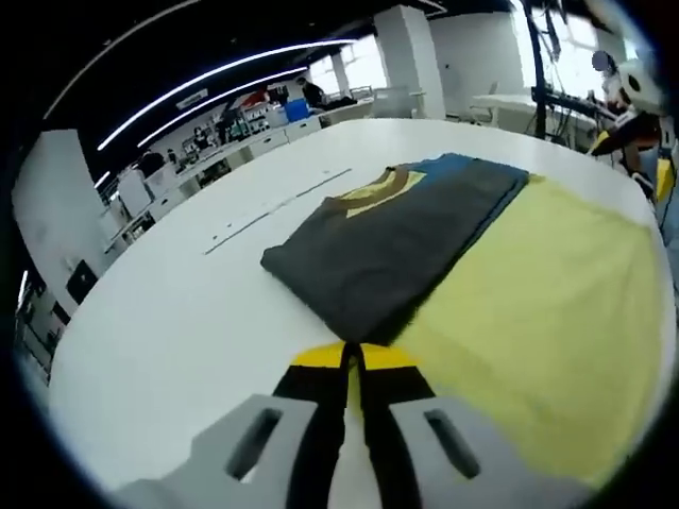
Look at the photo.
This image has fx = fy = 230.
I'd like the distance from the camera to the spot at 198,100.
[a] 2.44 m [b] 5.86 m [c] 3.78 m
[c]
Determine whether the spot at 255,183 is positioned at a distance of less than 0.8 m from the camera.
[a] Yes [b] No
[a]
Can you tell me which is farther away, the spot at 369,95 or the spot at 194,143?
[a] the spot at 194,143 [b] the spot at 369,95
[a]
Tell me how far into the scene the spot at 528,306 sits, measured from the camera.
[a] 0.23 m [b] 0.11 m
[b]
